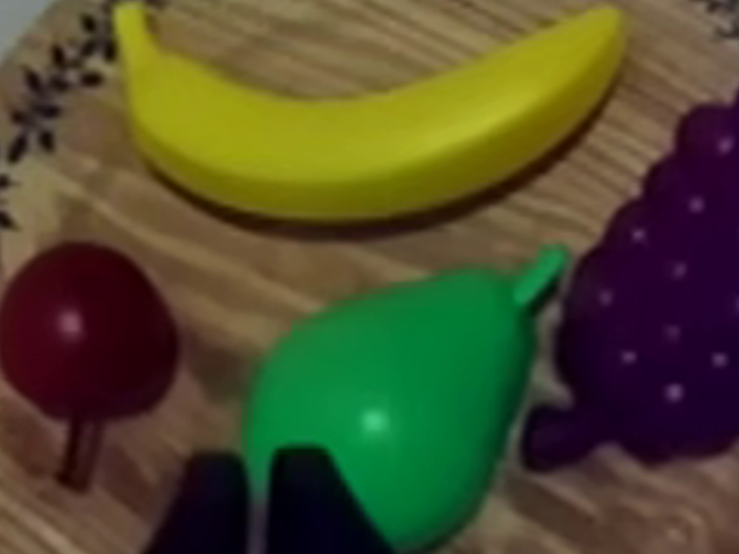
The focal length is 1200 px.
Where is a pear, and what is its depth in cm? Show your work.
Position in the image: (397, 376)
Edges: (295, 328), (511, 414)
Size in the image = √((511 - 295)² + (414 - 328)²) = 232 px
Real size ≈ 5.9 cm
Distance = focal length · real size / size in the image = 1200 · 5.9 / 232 = 30.5 cm
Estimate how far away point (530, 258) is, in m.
0.34
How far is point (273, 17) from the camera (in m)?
0.38
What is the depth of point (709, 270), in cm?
27.2
